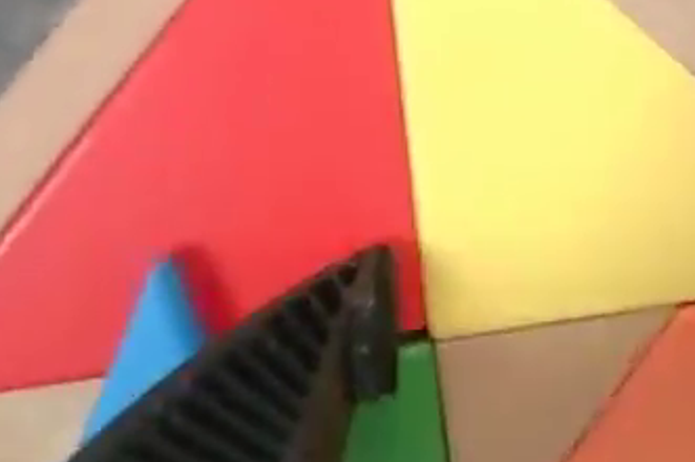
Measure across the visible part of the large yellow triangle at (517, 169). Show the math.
True size ≈ 4.4 cm
Endpoints: (424, 276), (642, 28)
Apparent size = √((642 − 424)² + (276 − 28)²) = 330 px
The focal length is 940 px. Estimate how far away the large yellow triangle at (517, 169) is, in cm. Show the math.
Depth = focal length × true size ÷ apparent size = 940 × 4.4 ÷ 330 = 12.5 cm
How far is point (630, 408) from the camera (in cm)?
13.1
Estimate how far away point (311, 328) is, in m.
0.109
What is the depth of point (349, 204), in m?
0.125
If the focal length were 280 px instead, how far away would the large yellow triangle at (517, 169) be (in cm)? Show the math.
Depth = focal length × true size ÷ apparent size = 280 × 4.4 ÷ 330 = 3.7 cm
